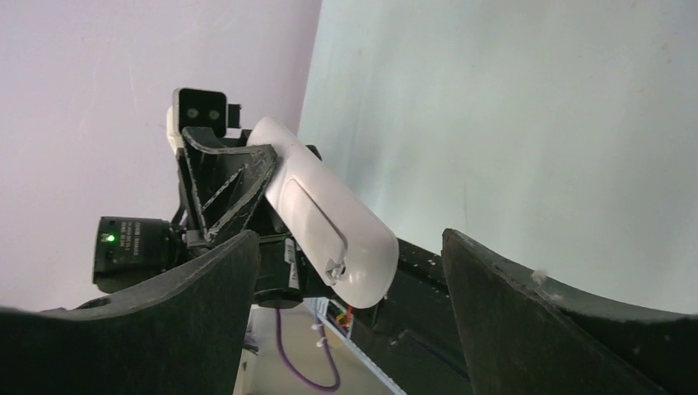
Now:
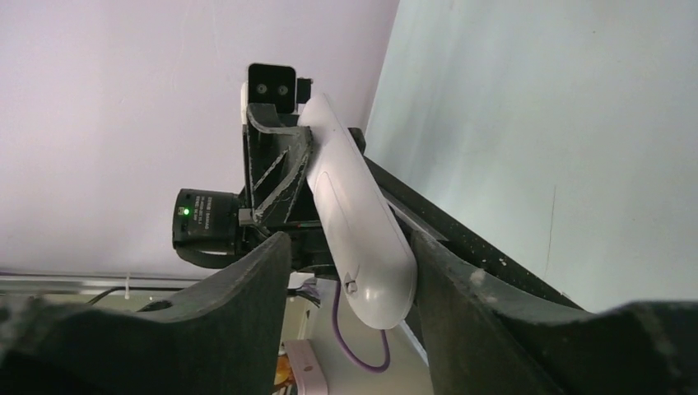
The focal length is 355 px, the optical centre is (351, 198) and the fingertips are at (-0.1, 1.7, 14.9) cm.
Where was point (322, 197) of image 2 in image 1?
[289, 205]
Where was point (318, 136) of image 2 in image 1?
[279, 152]
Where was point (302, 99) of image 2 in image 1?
[233, 123]
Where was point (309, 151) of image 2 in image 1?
[273, 166]
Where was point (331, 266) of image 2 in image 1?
[278, 289]
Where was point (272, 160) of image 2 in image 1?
[223, 180]
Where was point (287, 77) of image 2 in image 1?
[218, 102]
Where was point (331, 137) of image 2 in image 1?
[291, 152]
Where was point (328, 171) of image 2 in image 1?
[297, 178]
